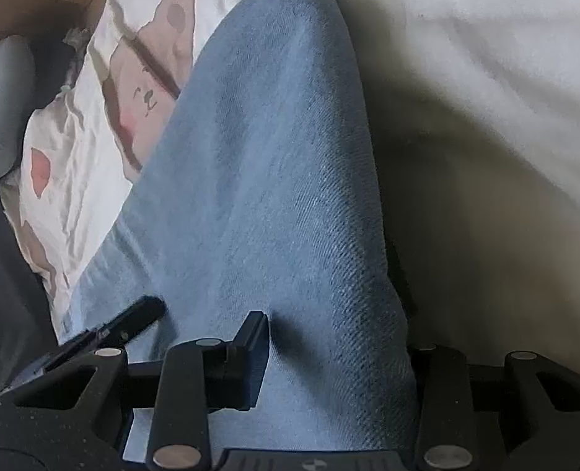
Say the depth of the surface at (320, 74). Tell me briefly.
The camera sees the surface at (320, 74) at a depth of 0.132 m.
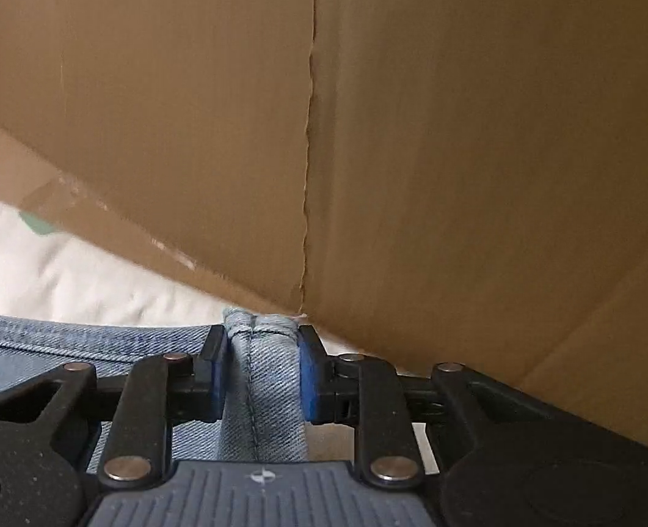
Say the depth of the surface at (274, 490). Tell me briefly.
The camera sees the surface at (274, 490) at a depth of 0.055 m.
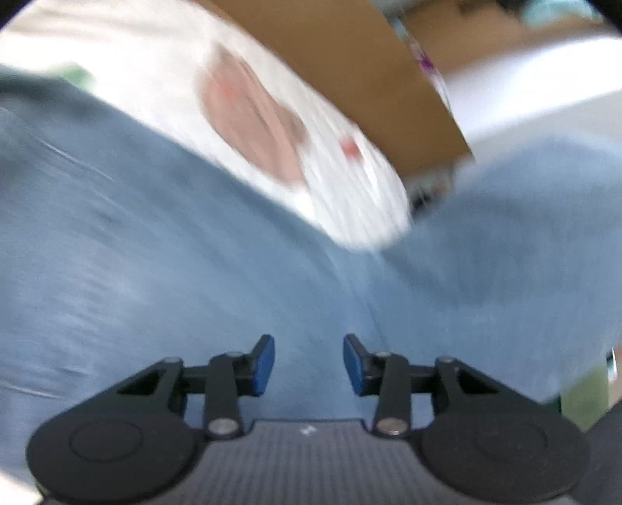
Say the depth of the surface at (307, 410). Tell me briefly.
The camera sees the surface at (307, 410) at a depth of 0.260 m.
